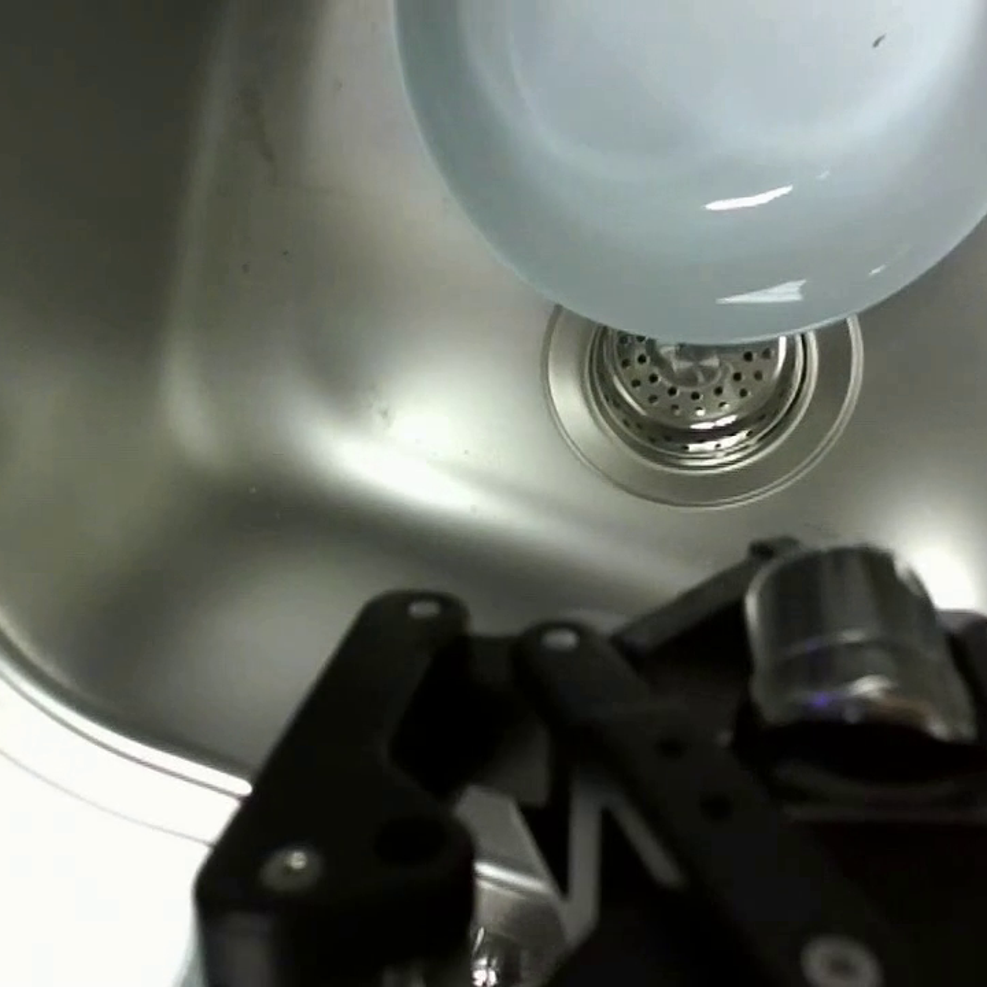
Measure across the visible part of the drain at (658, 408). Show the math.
Real span ~ 11.8 cm
Edges: (550, 404), (848, 416)
Apparent span = sqrt((848 - 550)**2 + (416 - 404)**2) = 298 px
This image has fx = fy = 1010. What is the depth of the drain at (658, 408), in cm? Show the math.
Depth = focal length * real span / apparent span = 1010 * 11.8 / 298 = 40.0 cm
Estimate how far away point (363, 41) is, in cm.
33.9
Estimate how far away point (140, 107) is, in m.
0.307
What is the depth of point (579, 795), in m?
0.105
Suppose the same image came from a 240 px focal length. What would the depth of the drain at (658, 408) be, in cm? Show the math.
Depth = focal length * real span / apparent span = 240 * 11.8 / 298 = 9.5 cm
